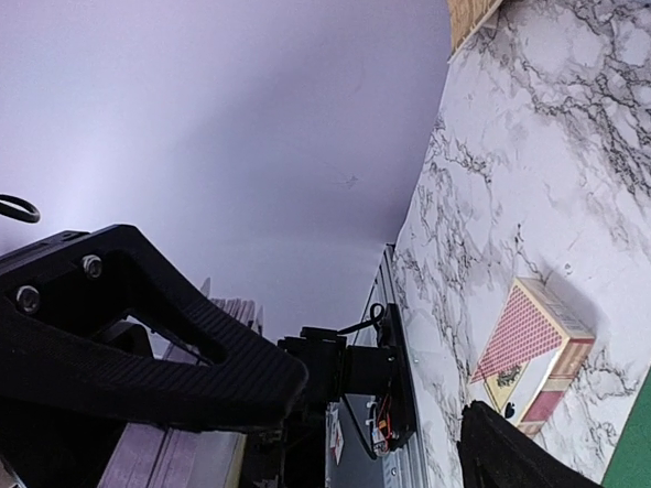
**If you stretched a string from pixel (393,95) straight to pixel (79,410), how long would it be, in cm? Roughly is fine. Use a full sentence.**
Going straight from pixel (393,95) to pixel (79,410) covers 50 centimetres.

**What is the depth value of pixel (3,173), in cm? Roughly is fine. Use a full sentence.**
The range from the camera to pixel (3,173) is 51 centimetres.

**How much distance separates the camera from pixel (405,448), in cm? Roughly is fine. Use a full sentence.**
The camera is separated from pixel (405,448) by 38 centimetres.

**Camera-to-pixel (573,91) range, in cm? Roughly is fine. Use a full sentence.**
Seen from the camera, pixel (573,91) lies at a depth of 19 centimetres.

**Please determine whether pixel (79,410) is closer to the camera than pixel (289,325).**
Yes.

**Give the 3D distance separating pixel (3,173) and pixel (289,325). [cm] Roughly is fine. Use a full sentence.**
From pixel (3,173) to pixel (289,325) it is 63 centimetres.

